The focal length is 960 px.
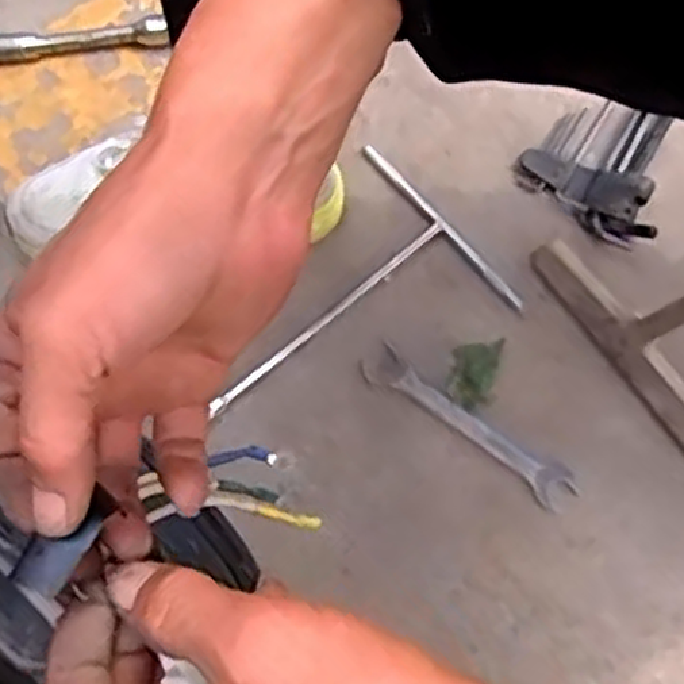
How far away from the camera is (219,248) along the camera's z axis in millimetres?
271

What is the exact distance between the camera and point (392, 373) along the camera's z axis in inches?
31.49

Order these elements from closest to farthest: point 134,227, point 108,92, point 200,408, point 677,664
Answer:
1. point 134,227
2. point 200,408
3. point 677,664
4. point 108,92

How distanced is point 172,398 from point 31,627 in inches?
6.37

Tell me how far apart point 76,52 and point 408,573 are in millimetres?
532

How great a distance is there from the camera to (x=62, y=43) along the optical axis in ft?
2.75

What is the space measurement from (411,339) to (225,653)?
568mm

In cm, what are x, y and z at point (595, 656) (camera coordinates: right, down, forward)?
(18.9, 23.6, 75.8)

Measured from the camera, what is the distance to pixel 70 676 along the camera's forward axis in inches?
11.01

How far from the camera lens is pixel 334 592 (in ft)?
2.48

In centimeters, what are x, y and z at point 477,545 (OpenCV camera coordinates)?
(10.5, 15.8, 77.4)

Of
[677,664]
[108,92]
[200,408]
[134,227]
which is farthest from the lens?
[108,92]

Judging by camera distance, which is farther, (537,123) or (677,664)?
(537,123)

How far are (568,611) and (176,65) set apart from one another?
592 millimetres

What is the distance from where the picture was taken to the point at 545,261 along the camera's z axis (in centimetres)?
81.7

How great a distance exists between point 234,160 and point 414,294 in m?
0.55

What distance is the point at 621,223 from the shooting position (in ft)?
2.69

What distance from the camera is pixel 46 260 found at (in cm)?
27.2

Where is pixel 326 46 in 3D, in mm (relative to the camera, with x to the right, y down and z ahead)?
(-5, -89, 285)

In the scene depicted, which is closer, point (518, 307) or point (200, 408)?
point (200, 408)

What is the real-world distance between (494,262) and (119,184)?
0.58 metres

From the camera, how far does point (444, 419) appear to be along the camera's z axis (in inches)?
31.60

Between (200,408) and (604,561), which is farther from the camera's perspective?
(604,561)
